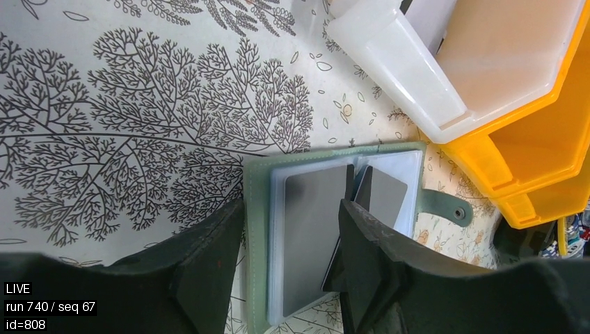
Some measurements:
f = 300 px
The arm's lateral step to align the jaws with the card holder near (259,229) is 1.8 centimeters left.
